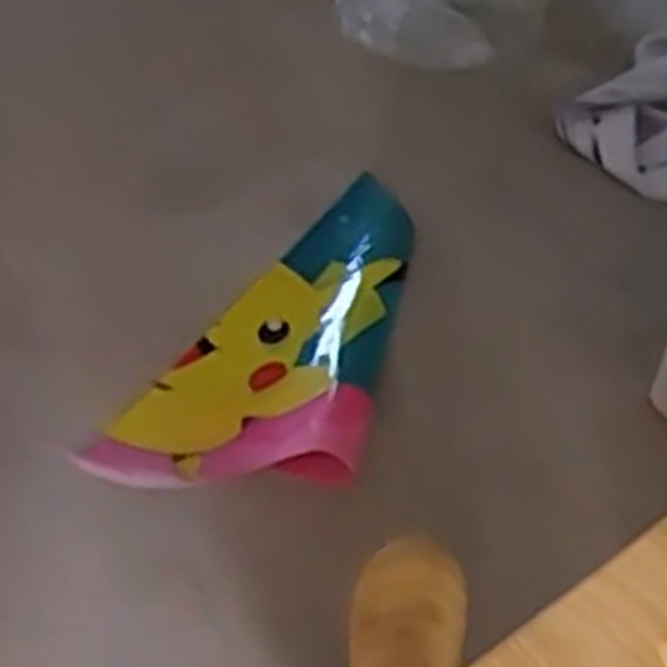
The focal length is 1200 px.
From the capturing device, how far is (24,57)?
1623 mm

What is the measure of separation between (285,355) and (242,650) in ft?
1.01

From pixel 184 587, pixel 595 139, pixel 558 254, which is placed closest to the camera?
pixel 184 587

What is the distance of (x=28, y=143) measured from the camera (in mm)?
1636

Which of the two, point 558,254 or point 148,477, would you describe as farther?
point 558,254

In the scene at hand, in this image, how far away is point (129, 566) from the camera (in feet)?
3.80

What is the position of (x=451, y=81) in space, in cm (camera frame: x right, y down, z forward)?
(15.6, -33.3, 156.7)

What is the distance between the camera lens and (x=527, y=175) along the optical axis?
1.47 metres

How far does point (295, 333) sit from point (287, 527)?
235mm

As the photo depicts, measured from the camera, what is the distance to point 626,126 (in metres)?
1.51

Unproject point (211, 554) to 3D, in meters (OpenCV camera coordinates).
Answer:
(-0.113, 0.207, 1.162)

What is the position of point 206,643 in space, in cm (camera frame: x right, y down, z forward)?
(-11.4, 28.2, 113.5)

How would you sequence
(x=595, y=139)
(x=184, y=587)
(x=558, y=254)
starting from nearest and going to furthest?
1. (x=184, y=587)
2. (x=558, y=254)
3. (x=595, y=139)

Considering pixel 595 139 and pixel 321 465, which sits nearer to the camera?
pixel 321 465

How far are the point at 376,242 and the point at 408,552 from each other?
442 millimetres

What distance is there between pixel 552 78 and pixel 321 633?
823 millimetres

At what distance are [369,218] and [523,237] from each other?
181mm

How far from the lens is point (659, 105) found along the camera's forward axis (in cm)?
154.7

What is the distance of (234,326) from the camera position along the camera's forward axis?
4.341 feet

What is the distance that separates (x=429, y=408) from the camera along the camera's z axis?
1191 millimetres

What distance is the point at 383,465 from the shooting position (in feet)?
3.85

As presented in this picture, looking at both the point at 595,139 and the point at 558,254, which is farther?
the point at 595,139
